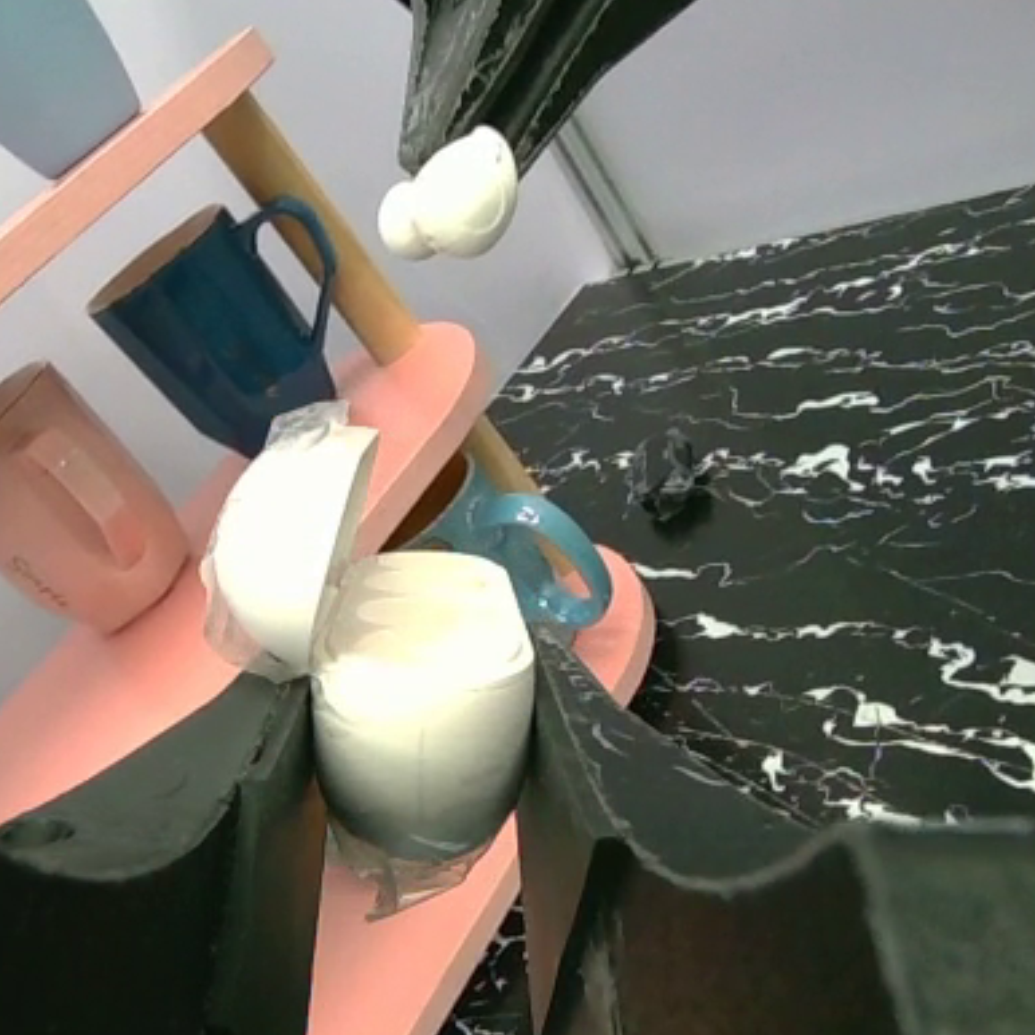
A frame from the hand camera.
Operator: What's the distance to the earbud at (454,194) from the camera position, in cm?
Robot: Roughly 15.5 cm.
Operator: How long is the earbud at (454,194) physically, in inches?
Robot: Roughly 0.9 in at its longest.
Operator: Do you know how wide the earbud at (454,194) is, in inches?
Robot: Just about 0.6 in.
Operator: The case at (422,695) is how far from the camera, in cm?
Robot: The camera is 10.7 cm from the case at (422,695).
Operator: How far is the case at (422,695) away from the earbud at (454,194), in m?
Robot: roughly 0.081 m
